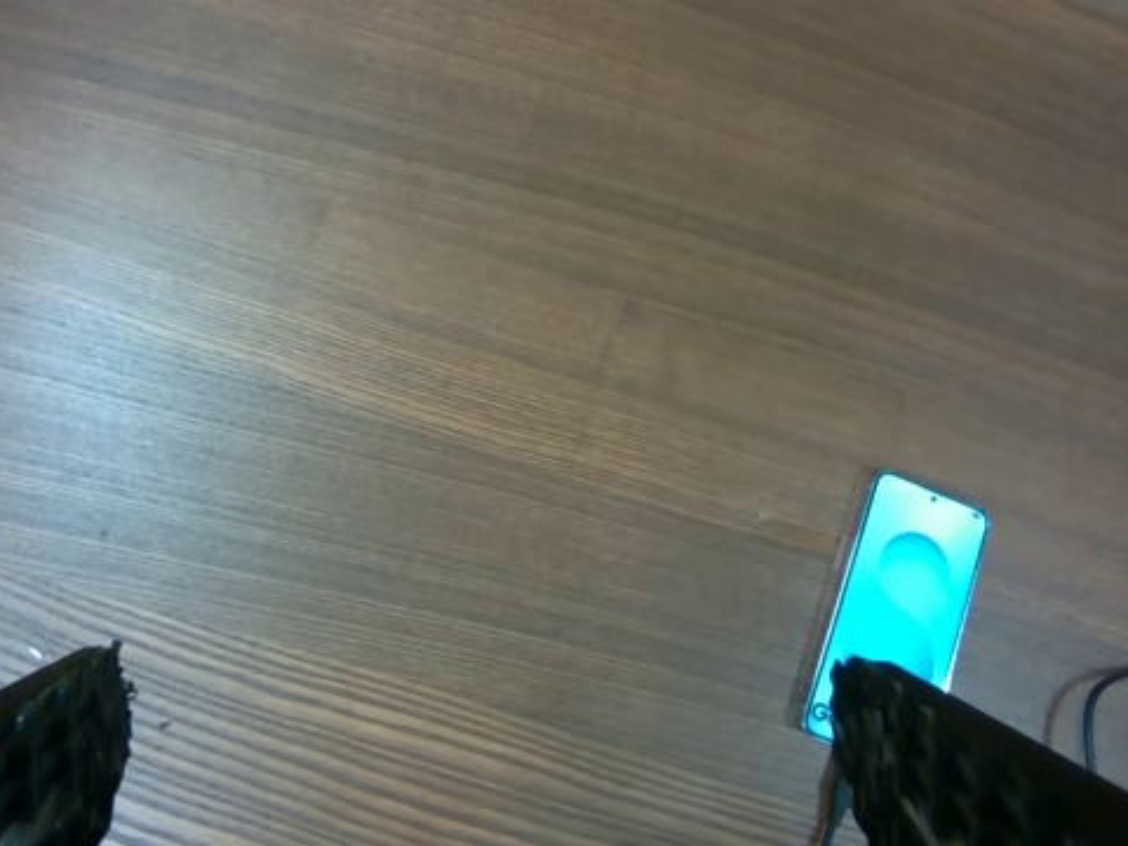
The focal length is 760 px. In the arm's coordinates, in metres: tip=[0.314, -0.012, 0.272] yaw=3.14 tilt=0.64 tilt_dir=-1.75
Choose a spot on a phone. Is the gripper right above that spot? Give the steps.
Phone: at (922, 532)
Going straight down, the gripper lands at: (419, 590)
Offset right in the image ≈ 0.271 m
Offset up in the image ≈ 0.031 m
Image right, in the arm's axes = (cos(yaw), sin(yaw)) = (cos(3.14), sin(3.14)) = (-1.000, 0.002)
Image up, in the arm's axes = (-sin(yaw), cos(yaw)) = (-0.002, -1.000)
Move = offset right × image right + offset up × image up = 0.271 × (-1.000, 0.002) + 0.031 × (-0.002, -1.000) = (-0.271, -0.030) m
Target = tip + move = (0.314, -0.012) + (-0.271, -0.030) = (0.043, -0.042) m
Distance to move = √((-0.271)² + (-0.030)²) = 0.273 m
Lined up (within 0.02 m)? 0.273 ≥ 0.02, so no
